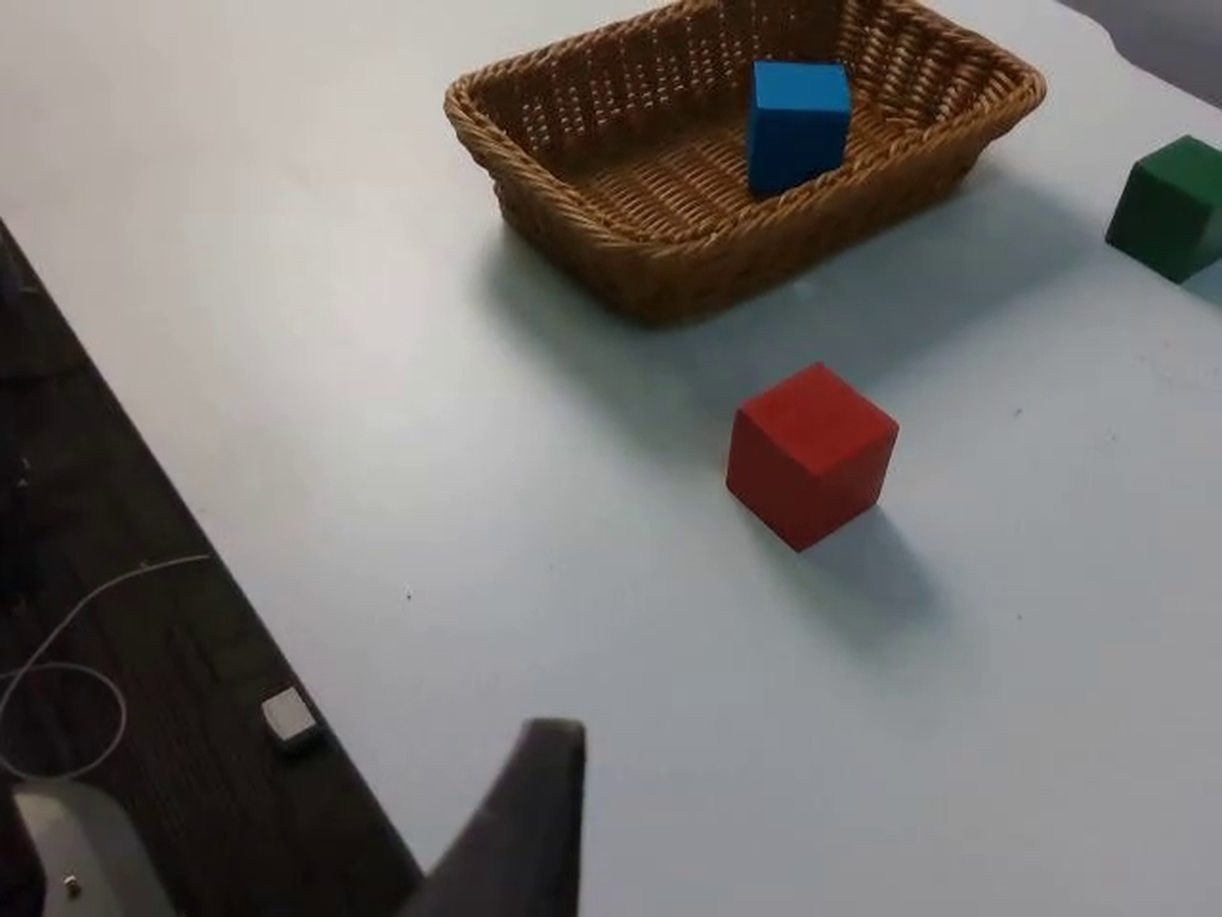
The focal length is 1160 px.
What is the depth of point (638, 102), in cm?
69.2
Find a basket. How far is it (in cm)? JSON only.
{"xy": [631, 251], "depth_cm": 52.4}
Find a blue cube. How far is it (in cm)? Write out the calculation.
Position in the image: (800, 119)
Endpoints: (749, 128), (848, 128)
Apparent size = 848 − 749 = 99 px
Physical size ≈ 5.3 cm
Distance = focal length × physical size / apparent size = 1160 × 5.3 / 99 = 62.1 cm
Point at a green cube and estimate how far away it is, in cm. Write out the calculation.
Position in the image: (1169, 209)
Endpoints: (1153, 269), (1204, 144)
Apparent size = √((1204 − 1153)² + (269 − 144)²) = 135 px
Physical size ≈ 7.2 cm
Distance = focal length × physical size / apparent size = 1160 × 7.2 / 135 = 61.9 cm
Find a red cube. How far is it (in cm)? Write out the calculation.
Position in the image: (812, 453)
Endpoints: (755, 513), (862, 393)
Apparent size = √((862 − 755)² + (513 − 393)²) = 161 px
Physical size ≈ 6.8 cm
Distance = focal length × physical size / apparent size = 1160 × 6.8 / 161 = 49.0 cm
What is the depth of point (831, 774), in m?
0.426
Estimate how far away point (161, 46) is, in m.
0.767
